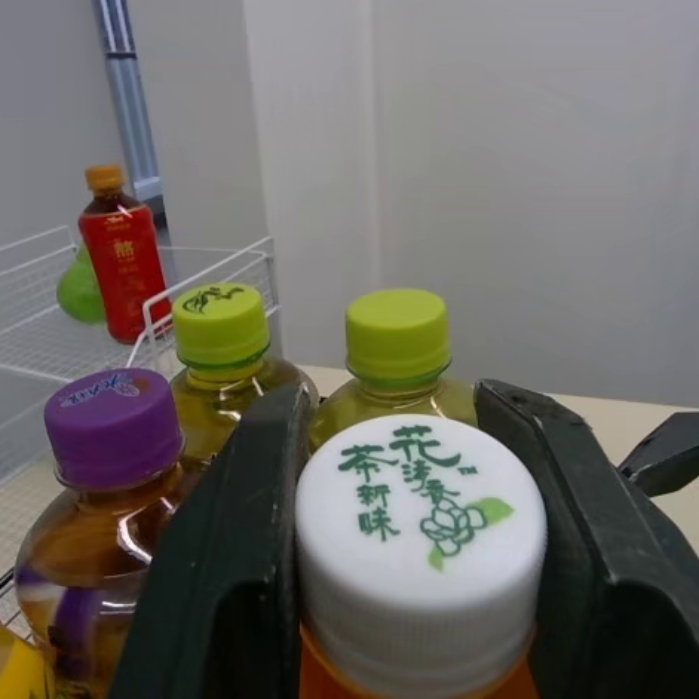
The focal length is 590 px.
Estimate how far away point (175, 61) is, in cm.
82.7
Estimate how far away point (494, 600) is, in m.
0.061
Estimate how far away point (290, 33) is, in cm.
84.7
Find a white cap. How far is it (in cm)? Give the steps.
Position in the image: (419, 533)
Opposite edges: (299, 556), (543, 556)
Span in the image = 543 - 299 = 244 px
Physical span ≈ 2.8 cm
Distance from the camera = focal length * physical span / span in the image = 590 * 2.8 / 244 = 6.8 cm
